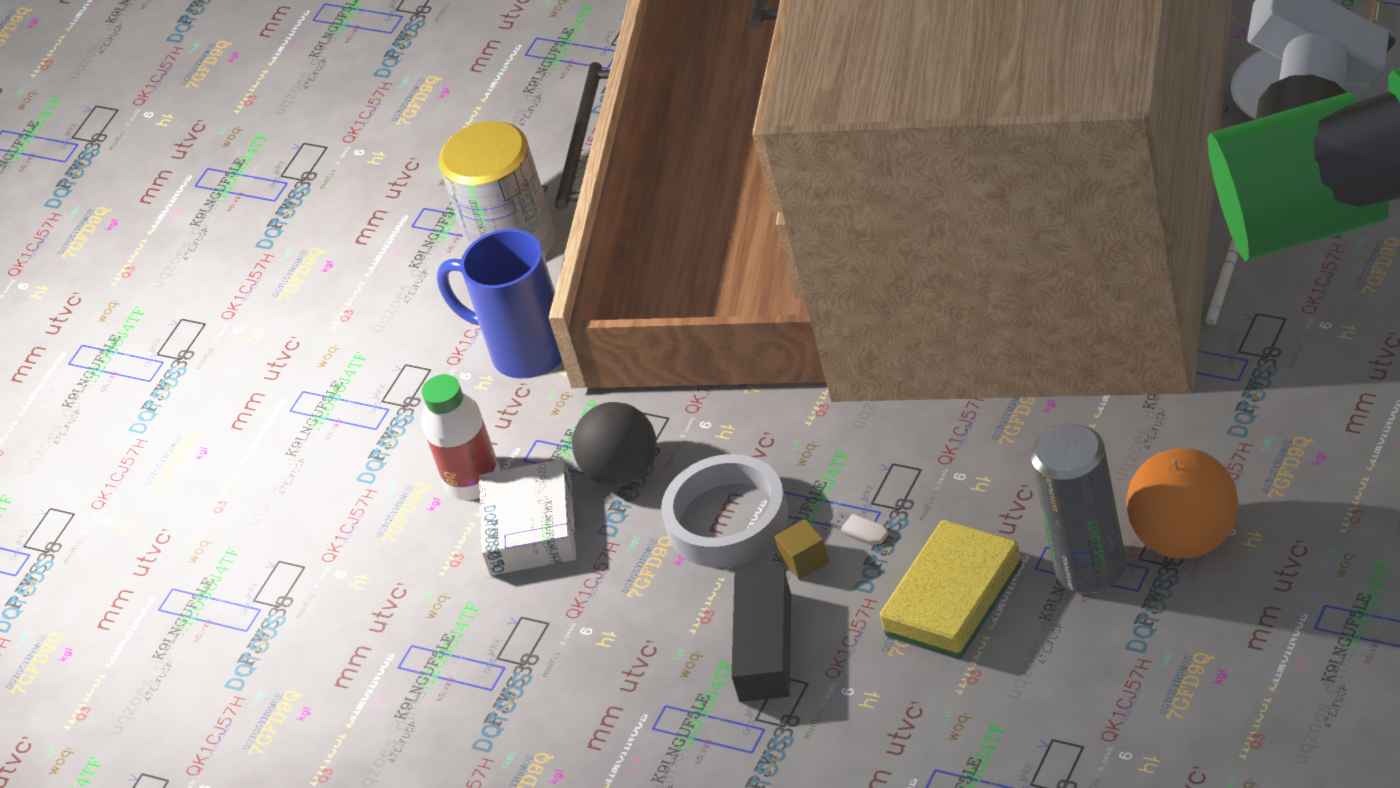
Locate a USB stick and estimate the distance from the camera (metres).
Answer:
[860, 528], 3.060 metres

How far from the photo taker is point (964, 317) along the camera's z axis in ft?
10.09

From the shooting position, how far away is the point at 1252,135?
9.056 ft

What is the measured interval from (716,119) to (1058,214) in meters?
0.50

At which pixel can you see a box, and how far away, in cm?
[527, 517], 310.8 cm

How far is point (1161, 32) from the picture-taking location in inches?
116.96

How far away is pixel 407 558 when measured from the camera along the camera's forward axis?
3.14 meters

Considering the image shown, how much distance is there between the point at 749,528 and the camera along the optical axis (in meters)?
3.06

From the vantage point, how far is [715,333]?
10.337 feet

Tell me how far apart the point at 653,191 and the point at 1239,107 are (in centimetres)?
48.5

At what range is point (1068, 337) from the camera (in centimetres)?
307.3

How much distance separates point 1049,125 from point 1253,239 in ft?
0.72

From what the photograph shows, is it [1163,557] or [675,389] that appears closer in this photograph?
[1163,557]

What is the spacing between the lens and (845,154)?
296.7cm

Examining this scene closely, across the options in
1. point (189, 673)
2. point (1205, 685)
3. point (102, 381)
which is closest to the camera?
point (1205, 685)

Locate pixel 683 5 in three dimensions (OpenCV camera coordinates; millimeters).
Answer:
(-14, -336, 3511)

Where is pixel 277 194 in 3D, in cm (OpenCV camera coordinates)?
(-36.1, -17.0, 346.8)

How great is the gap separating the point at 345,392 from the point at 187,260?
237mm
